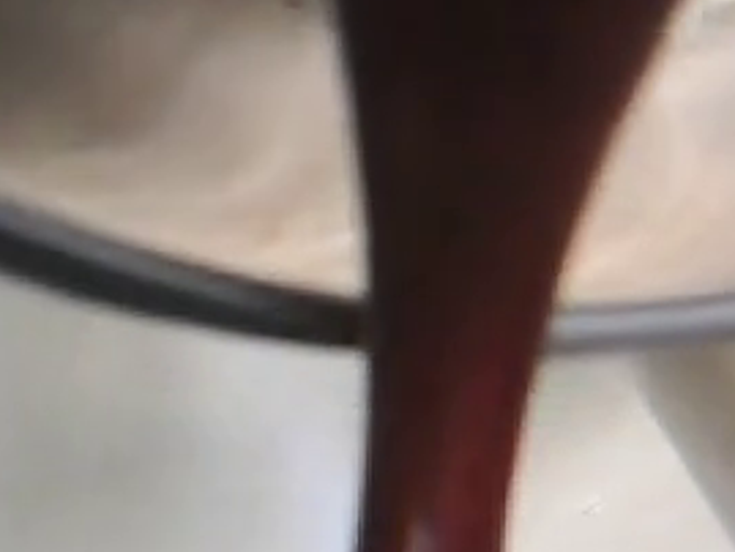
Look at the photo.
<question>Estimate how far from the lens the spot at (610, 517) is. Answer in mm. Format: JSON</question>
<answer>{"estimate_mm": 300}</answer>
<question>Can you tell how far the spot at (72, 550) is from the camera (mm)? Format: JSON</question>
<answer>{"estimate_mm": 229}</answer>
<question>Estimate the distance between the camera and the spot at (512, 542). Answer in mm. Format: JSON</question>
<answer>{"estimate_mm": 292}</answer>
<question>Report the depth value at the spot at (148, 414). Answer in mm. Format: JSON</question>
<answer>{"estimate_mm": 201}</answer>
